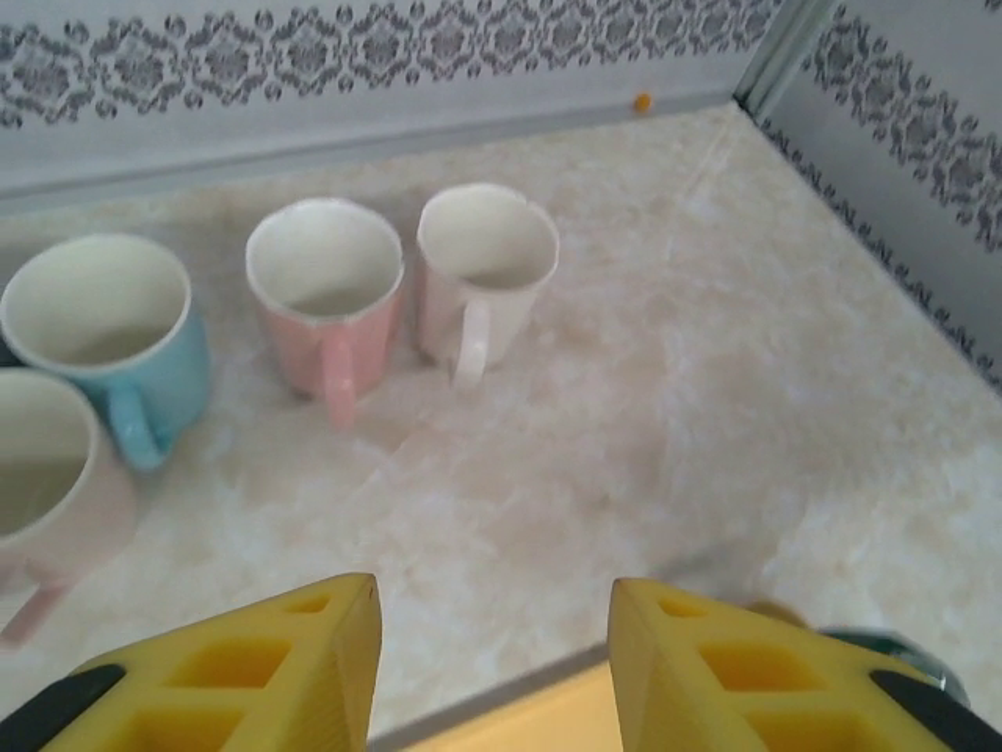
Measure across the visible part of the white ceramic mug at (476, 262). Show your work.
True size: about 11.9 cm
Opposite edges: (427, 353), (516, 191)
Size in the image = sqrt((516 - 427)^2 + (353 - 191)^2) = 185 px
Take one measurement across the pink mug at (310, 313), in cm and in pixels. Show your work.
True size: about 7.1 cm
Opposite edges: (260, 313), (398, 313)
Size in the image = 398 - 260 = 138 px
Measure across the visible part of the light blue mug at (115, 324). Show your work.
True size: about 11.5 cm
Opposite edges: (41, 253), (204, 409)
Size in the image = sqrt((204 - 41)^2 + (409 - 253)^2) = 226 px
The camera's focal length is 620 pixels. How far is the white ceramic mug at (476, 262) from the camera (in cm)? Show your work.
Distance from the camera = focal length * true size / size in the image = 620 * 11.9 / 185 = 39.9 cm
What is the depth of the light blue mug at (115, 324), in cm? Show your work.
Distance from the camera = focal length * true size / size in the image = 620 * 11.5 / 226 = 31.5 cm
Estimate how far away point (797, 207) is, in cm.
60.5
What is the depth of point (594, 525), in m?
0.395
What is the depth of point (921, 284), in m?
0.624
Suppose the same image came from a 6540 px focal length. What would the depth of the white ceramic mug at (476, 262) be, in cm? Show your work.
Distance from the camera = focal length * true size / size in the image = 6540 * 11.9 / 185 = 420.7 cm
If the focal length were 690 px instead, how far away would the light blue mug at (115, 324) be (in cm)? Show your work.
Distance from the camera = focal length * true size / size in the image = 690 * 11.5 / 226 = 35.1 cm
